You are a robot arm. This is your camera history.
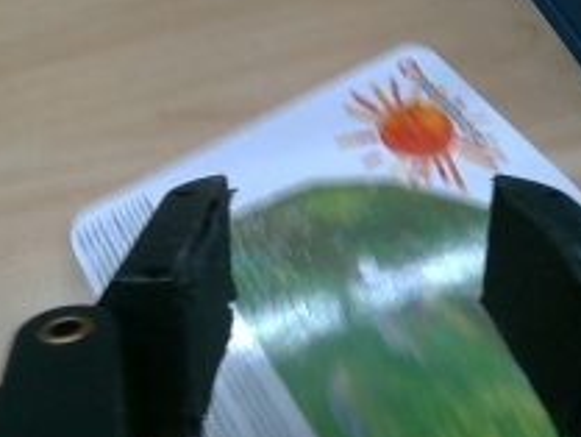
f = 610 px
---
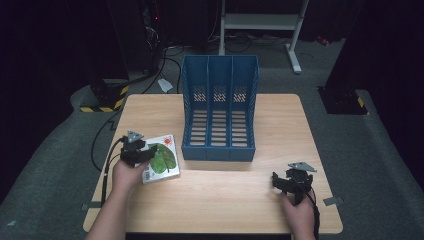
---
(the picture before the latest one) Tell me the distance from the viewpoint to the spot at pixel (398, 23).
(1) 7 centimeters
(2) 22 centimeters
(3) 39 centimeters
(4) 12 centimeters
(2) 22 centimeters
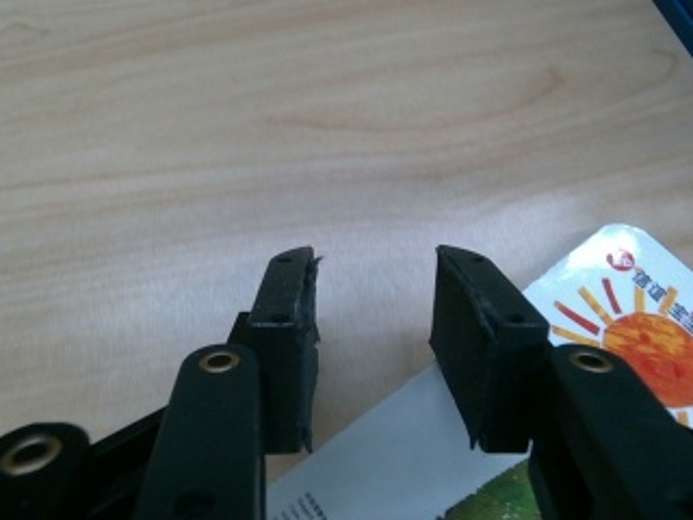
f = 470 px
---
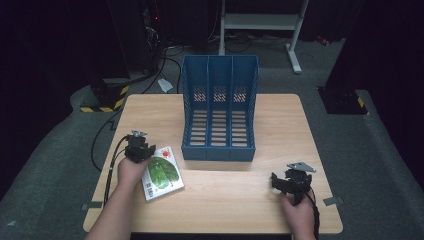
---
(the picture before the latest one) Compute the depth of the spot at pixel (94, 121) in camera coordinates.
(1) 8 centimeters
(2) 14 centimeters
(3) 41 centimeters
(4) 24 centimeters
(2) 14 centimeters
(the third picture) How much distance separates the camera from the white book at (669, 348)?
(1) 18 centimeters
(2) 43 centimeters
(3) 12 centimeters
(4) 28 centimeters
(3) 12 centimeters
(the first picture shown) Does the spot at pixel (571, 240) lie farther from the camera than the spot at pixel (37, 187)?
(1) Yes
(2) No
(2) No
